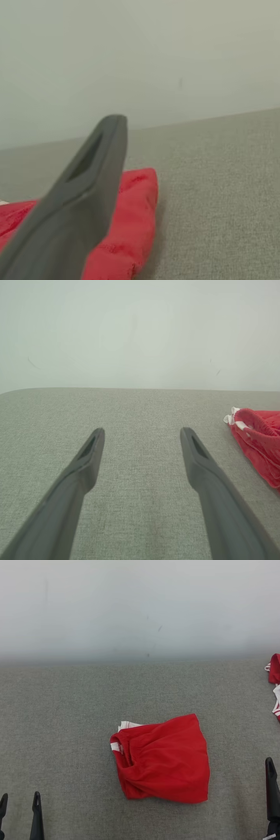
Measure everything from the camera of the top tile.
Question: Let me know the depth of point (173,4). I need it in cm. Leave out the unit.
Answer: 59.0

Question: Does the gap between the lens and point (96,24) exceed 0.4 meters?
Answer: yep

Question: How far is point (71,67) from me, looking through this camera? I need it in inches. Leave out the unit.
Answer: 26.5

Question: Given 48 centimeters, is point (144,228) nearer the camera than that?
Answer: yep

